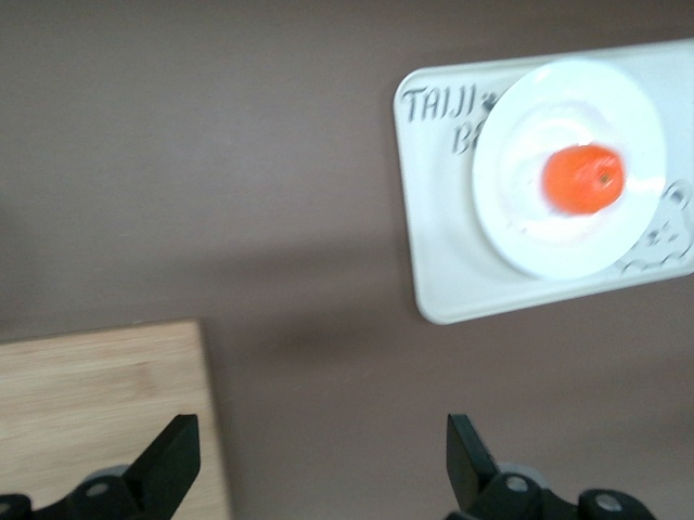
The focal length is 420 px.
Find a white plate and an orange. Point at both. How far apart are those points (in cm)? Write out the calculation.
White plate: pixel (572, 102), depth ~ 45.7 cm
Orange: pixel (583, 176), depth ~ 43.2 cm
Difference in the image plane ~ 8.6 cm
Depth difference = 45.7 - 43.2 = 2.5 cm
Distance = sqrt(difference in the image plane**2 + depth difference**2) = sqrt(8.6**2 + 2.5**2) = 9.0 cm
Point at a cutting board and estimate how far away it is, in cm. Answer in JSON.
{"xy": [88, 398], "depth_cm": 40.2}
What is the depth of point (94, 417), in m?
0.406
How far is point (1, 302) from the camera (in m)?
0.388
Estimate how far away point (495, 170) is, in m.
0.460
